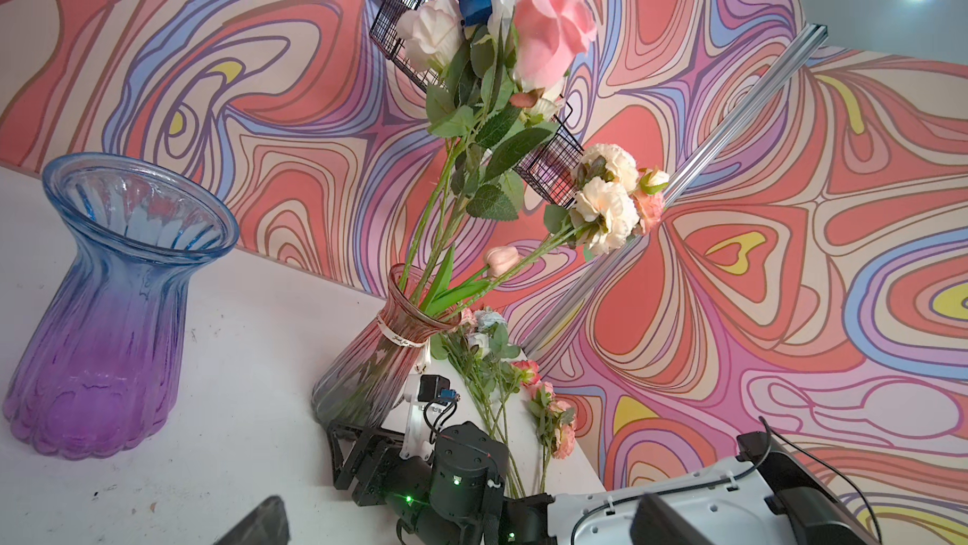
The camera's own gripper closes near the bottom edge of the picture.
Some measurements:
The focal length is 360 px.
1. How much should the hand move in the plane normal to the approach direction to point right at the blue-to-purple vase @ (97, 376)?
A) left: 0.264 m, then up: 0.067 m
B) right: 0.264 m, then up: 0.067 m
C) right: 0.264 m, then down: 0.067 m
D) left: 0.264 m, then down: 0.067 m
D) left: 0.264 m, then down: 0.067 m
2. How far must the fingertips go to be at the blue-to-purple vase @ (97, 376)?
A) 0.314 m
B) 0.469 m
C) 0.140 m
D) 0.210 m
A) 0.314 m
